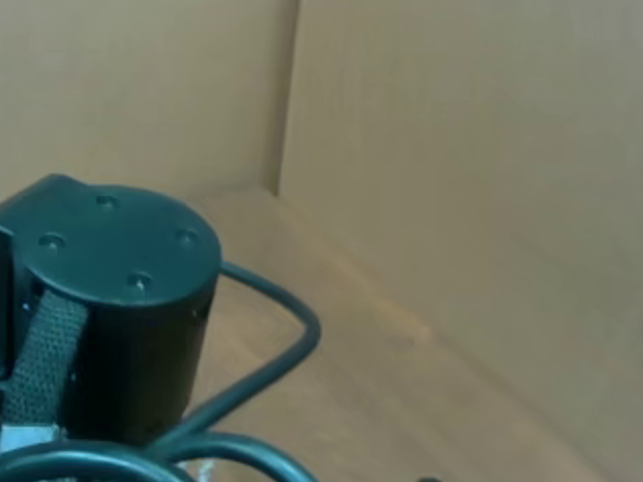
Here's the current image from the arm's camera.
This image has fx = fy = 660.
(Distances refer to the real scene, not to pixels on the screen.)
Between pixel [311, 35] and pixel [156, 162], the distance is 341 mm.
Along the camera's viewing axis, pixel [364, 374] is 854 mm out.
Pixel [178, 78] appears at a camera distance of 1111 mm.
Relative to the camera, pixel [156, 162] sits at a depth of 1156 mm.
